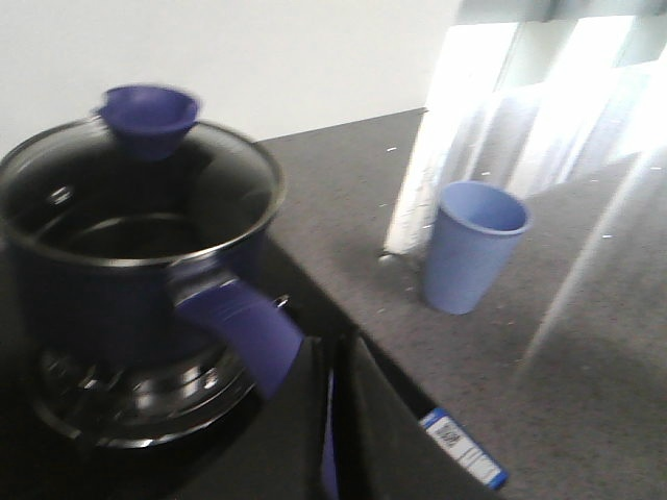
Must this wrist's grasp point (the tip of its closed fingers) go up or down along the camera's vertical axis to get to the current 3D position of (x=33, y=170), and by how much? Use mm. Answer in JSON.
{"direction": "up", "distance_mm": 69}

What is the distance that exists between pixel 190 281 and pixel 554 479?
29.3 centimetres

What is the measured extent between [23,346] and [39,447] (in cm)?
9.0

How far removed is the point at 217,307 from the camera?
0.25 meters

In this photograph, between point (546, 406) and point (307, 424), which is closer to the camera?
point (307, 424)

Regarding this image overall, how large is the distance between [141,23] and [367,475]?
55.8 cm

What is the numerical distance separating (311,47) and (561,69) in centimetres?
135.9

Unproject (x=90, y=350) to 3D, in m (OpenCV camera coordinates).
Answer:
(-0.142, 0.071, 0.301)

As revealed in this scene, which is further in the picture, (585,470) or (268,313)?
(585,470)

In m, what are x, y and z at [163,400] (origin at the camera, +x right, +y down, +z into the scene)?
(-0.117, 0.117, 0.353)

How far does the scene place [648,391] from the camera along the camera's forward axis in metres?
0.45

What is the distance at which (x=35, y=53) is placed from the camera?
1.584ft

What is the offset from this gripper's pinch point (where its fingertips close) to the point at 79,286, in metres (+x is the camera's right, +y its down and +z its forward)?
(-0.133, -0.003, 0.156)

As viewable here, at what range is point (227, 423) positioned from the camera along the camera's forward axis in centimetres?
36.1

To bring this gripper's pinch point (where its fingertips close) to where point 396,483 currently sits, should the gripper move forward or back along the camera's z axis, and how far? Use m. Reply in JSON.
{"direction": "back", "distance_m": 0.053}

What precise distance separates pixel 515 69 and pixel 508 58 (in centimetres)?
4.4

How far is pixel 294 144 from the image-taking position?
72.4cm

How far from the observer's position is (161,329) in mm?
298

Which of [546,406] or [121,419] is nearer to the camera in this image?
[121,419]

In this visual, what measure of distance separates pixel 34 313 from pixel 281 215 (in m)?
0.32

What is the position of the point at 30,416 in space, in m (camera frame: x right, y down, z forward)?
(-0.200, 0.123, 0.342)

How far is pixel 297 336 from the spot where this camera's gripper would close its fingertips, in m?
0.12

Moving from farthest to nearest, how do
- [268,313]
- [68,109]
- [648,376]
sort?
[68,109] → [648,376] → [268,313]

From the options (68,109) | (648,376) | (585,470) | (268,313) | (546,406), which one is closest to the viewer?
(268,313)

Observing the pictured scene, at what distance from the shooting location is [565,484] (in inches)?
14.47

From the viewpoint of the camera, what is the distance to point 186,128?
0.29m

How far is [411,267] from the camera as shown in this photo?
0.55 metres
